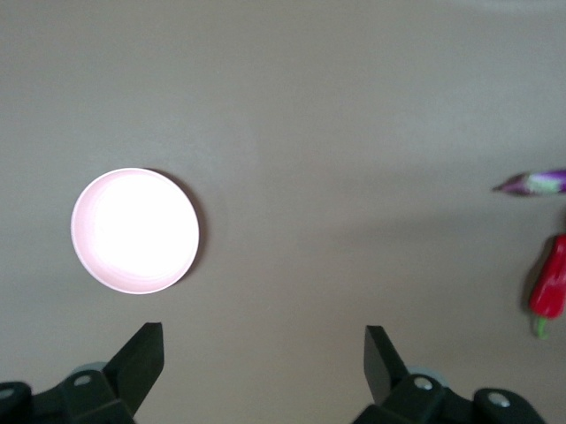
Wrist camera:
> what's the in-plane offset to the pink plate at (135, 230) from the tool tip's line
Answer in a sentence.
Move 0.229 metres to the left and 0.005 metres up to align with the pink plate.
